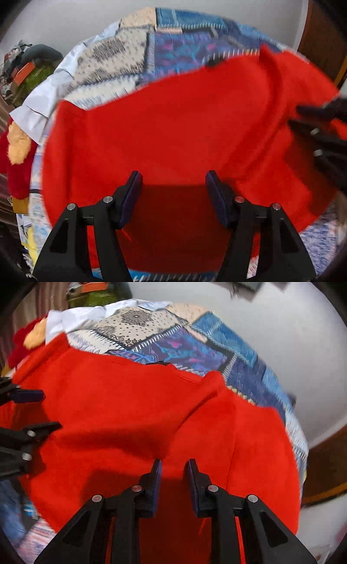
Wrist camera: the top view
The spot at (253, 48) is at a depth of 19 centimetres.
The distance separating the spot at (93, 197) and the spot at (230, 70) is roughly 22 centimetres.
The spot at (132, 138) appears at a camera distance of 14 centimetres.
